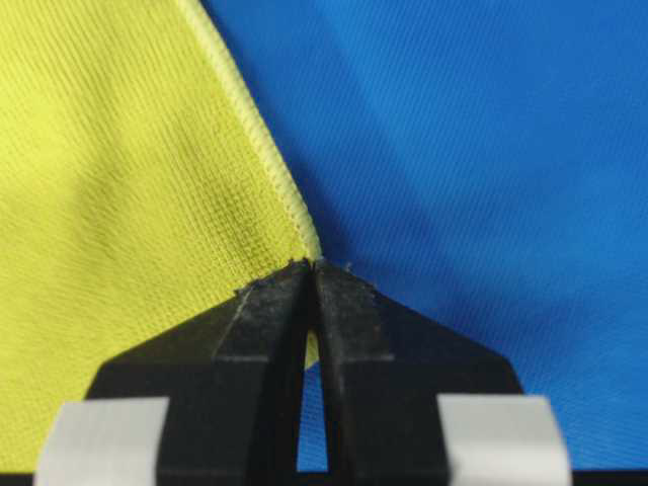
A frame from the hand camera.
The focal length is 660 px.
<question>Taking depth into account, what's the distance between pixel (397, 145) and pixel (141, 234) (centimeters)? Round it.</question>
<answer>7</answer>
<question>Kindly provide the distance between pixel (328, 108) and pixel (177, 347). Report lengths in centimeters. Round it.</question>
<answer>10</answer>
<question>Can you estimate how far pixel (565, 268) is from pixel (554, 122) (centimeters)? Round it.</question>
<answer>4</answer>
